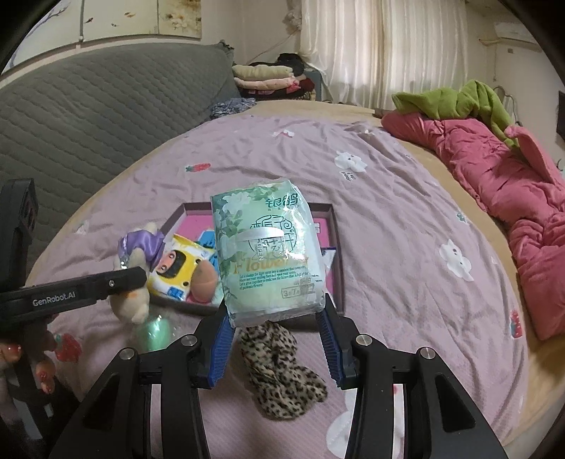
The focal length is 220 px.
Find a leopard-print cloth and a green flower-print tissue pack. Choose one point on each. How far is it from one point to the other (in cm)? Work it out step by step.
Leopard-print cloth: pixel (279, 370), depth ~ 18.7 cm
Green flower-print tissue pack: pixel (268, 247), depth ~ 10.3 cm
Difference in the image plane ~ 12.3 cm
Depth difference = 18.7 - 10.3 = 8.4 cm
Straight-line distance = sqrt(difference in the image plane**2 + depth difference**2) = sqrt(12.3**2 + 8.4**2) = 14.9 cm
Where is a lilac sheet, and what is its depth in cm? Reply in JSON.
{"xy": [388, 229], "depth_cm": 35.8}
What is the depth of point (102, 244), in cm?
35.3
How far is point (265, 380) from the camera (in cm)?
18.3
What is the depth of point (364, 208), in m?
0.400
